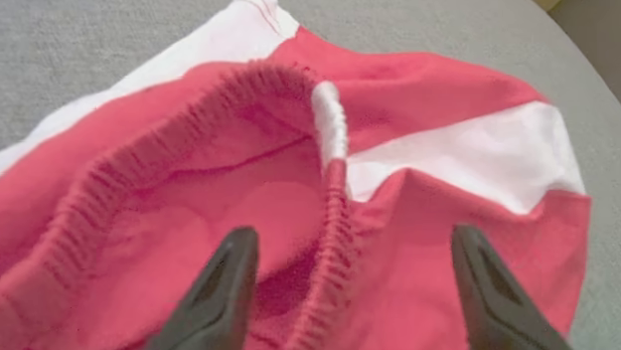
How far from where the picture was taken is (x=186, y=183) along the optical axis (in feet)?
0.572

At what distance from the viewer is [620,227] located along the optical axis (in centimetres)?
33.3

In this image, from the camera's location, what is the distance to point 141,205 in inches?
6.67

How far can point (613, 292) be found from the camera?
0.294m

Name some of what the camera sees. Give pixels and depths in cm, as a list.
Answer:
- shorts [133, 221]: 16.1 cm

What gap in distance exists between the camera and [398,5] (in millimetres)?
376
